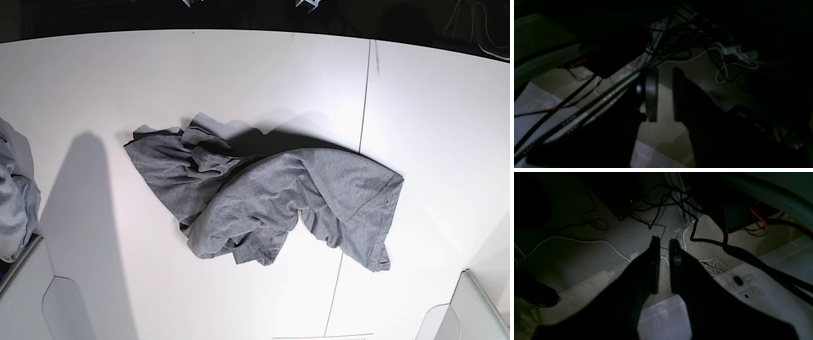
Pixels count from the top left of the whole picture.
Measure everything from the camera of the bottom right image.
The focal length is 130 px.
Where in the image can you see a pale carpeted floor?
(584, 265)

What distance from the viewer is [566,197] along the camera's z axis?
17.71 inches

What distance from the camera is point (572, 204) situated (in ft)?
1.54

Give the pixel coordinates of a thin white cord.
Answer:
[591,241]

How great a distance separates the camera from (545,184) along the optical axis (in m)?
0.41

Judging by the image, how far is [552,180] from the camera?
0.41 metres

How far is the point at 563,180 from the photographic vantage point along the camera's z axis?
418 millimetres
